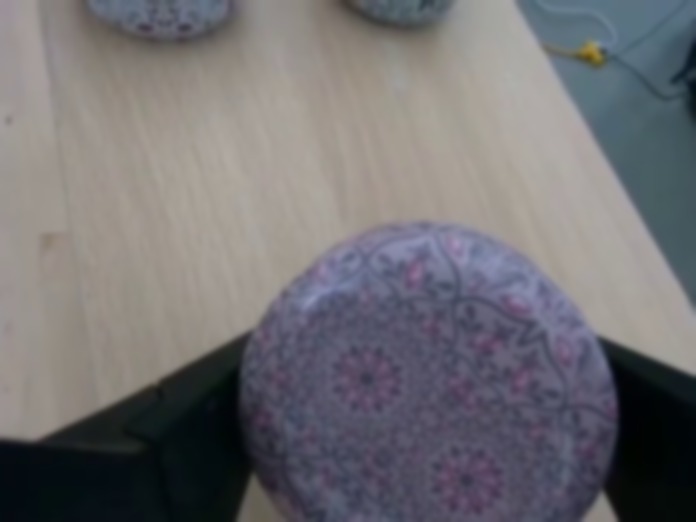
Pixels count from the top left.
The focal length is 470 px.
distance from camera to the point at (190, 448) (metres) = 0.068
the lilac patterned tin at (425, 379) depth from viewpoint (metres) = 0.072
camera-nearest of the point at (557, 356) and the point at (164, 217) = point at (557, 356)
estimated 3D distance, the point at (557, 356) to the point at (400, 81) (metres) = 0.129
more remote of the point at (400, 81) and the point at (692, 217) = point at (692, 217)
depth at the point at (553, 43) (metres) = 1.887
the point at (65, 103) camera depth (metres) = 0.137
